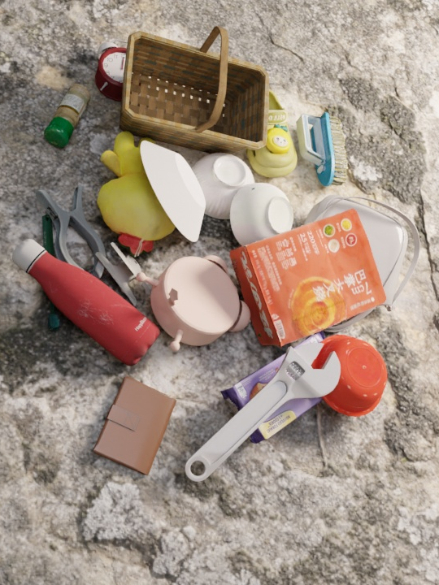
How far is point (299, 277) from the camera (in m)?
1.122
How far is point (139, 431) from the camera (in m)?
1.060
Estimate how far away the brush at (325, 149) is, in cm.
132.3
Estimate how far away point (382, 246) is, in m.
1.183
